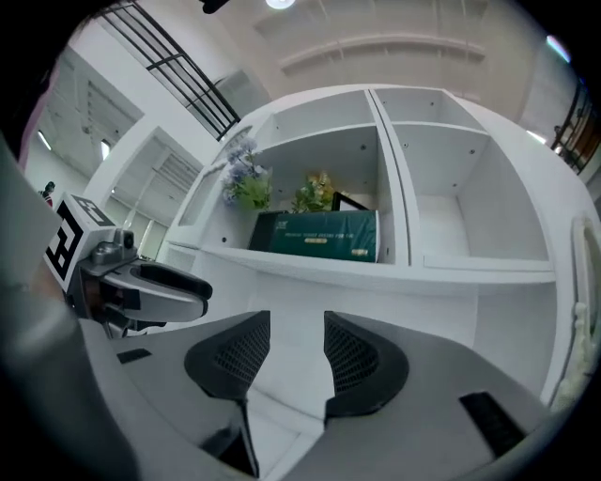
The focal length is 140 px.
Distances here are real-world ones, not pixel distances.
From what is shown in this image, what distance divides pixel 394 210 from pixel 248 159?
0.333 meters

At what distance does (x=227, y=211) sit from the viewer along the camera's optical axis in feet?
1.229

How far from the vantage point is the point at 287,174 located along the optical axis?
45.3 cm

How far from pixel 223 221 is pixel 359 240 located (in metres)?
0.350

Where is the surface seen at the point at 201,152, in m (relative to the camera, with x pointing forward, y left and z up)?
(1.441, 1.266, 1.122)

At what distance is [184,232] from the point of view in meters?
0.364

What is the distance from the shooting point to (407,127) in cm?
21.7

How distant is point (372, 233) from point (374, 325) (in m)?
0.121

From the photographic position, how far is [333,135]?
296 mm

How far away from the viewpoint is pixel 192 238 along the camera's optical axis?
32.2 centimetres

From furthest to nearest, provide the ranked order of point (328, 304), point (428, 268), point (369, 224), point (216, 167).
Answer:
point (216, 167) → point (328, 304) → point (369, 224) → point (428, 268)

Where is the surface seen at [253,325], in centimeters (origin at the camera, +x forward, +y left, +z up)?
(8.0, 3.0, -5.5)

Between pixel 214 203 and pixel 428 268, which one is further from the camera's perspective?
pixel 214 203

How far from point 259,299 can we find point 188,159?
6.631 feet

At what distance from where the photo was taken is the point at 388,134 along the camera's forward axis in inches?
8.63

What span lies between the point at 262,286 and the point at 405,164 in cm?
51.2

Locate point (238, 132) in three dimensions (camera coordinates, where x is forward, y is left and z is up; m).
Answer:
(0.569, 0.298, 0.525)

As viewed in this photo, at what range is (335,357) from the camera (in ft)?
0.281

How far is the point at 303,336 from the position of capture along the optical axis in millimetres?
363

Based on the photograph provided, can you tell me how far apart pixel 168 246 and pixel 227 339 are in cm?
59.4

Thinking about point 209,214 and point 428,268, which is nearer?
point 428,268

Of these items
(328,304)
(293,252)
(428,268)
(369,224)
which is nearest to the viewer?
(428,268)

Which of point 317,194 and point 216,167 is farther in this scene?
point 216,167
